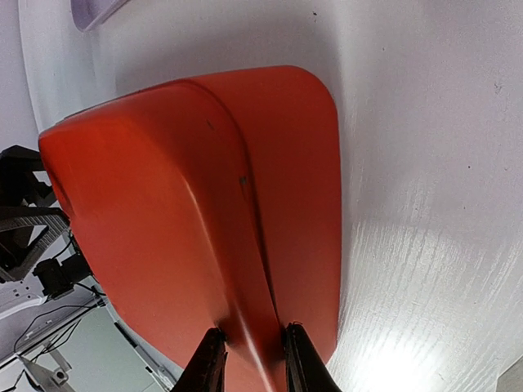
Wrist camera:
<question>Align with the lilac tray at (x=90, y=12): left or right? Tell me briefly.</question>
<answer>Going by the photo, left.</answer>
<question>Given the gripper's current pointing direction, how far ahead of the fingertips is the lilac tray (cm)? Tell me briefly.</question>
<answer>Around 16.8 cm forward.</answer>
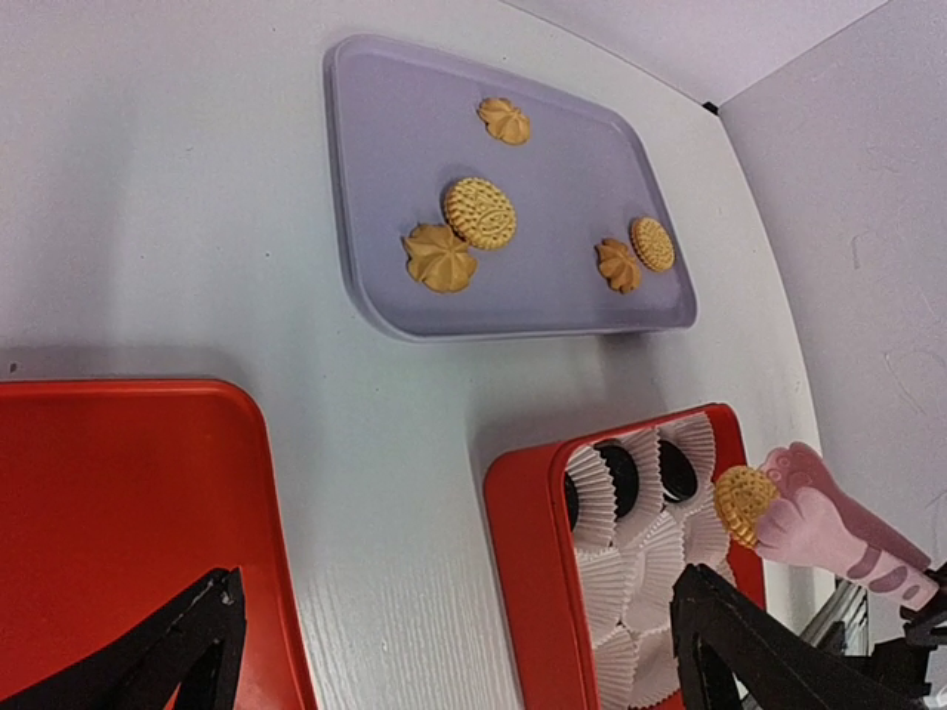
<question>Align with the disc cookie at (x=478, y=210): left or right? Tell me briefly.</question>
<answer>Going by the photo, right.</answer>
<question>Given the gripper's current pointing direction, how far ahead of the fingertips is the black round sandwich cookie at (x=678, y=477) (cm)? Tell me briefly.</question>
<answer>Around 18.4 cm forward.</answer>
